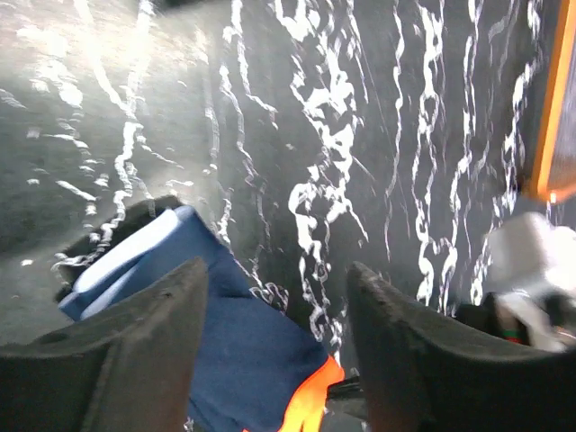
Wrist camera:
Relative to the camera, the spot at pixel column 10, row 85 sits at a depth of 0.162 meters.
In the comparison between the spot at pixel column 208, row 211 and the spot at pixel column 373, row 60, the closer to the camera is the spot at pixel column 208, row 211.
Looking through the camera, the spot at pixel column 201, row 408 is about 0.235 meters away.
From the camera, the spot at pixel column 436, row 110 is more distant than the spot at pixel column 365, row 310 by 0.222 meters.
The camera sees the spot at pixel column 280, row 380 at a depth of 0.270 meters.
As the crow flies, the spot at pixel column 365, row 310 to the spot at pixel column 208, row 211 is 0.142 meters.
